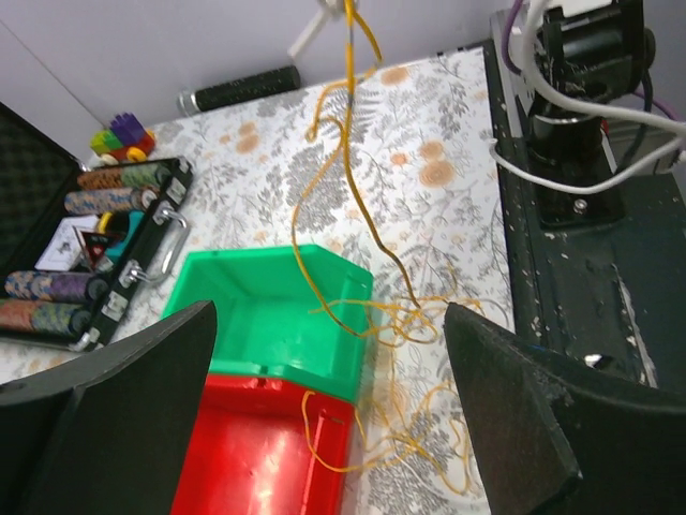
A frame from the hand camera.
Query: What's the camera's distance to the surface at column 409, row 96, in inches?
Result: The camera is 22.4 inches from the surface at column 409, row 96.
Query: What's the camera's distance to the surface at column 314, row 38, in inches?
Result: The camera is 25.6 inches from the surface at column 314, row 38.
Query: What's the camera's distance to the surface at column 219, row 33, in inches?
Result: The camera is 26.3 inches from the surface at column 219, row 33.
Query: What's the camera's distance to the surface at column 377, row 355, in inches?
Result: The camera is 14.9 inches from the surface at column 377, row 355.
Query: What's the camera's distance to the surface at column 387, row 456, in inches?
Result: The camera is 13.0 inches from the surface at column 387, row 456.
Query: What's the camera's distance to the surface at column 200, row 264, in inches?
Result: The camera is 16.3 inches from the surface at column 200, row 264.
